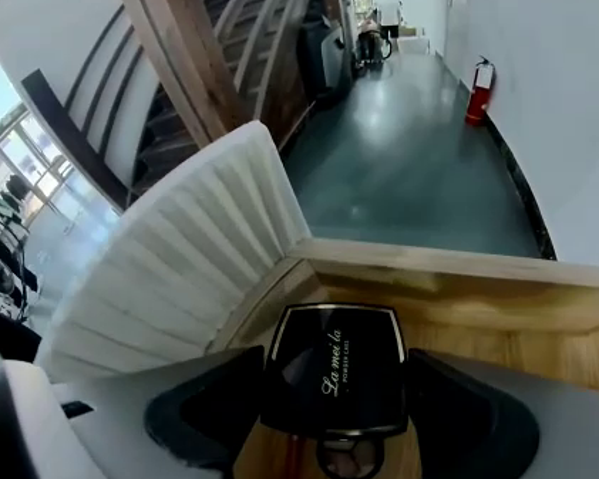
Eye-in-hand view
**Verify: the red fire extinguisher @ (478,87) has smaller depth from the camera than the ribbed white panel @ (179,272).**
no

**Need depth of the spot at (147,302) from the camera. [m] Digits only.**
0.077

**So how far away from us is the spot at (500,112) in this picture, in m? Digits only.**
0.856

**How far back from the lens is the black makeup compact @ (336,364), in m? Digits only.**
0.090

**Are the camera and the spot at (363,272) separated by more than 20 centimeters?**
no

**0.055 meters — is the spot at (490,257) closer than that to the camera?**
no

